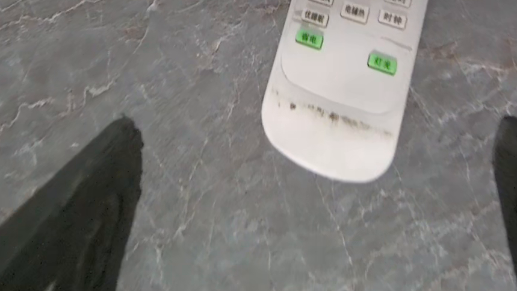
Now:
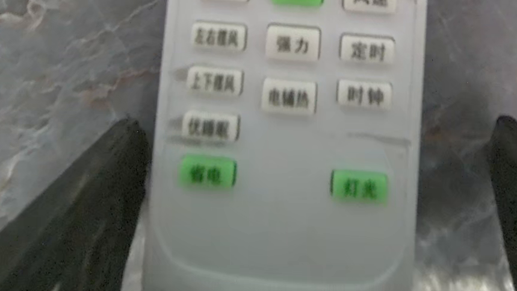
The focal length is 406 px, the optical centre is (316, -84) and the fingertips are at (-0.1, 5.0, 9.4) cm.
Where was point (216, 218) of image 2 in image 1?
[310, 61]
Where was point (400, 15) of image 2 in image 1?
out of view
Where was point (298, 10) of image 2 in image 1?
out of view
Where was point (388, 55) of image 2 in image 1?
[407, 2]
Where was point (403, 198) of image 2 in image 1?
[403, 75]
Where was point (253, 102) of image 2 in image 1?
[338, 9]
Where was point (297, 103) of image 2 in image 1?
[358, 15]
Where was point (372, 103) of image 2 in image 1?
[395, 23]
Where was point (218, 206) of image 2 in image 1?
[312, 55]
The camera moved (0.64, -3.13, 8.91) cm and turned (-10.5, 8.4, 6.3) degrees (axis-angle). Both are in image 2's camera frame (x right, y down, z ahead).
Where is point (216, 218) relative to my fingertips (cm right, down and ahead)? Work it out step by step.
Same point in image 1: (310, 61)
Lens distortion: small
With the camera's turn undone = (310, 61) rotated by (10.5, -8.4, -6.3) degrees = (263, -15)
Disparity in y = -15 - 218 = -233 px
Pixels from centre = -15 - (-84) = 69 px
Depth = (focal length * move down - pixels from centre * move ahead) / disparity = (406 * (-3.13) - 69 * 8.91) / (-233) = (-1270.78 - 614.79) / (-233) = -1885.57 / (-233) = 8.1 cm
Right of the camera ~ -2.0 cm
Down from the camera ~ 5.6 cm
From the fingertips = (right, down, depth) - fingertips = (-2.0, 5.6, 8.1) - (-0.1, 5.0, 9.4) = (-1.9, 0.6, -1.3) cm
Between the fingers? yes
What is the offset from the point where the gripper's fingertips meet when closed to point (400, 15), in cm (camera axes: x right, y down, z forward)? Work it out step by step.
Same point in image 1: out of view, so can't triangulate
Depth by eye ~ 8.5 cm
Right of the camera ~ 1.8 cm
Down from the camera ~ 1.9 cm
From the fingertips = (right, down, depth) - fingertips = (1.8, 1.9, 8.5) - (-0.1, 5.0, 9.4) = (1.9, -3.1, -0.9) cm
Between the fingers? no
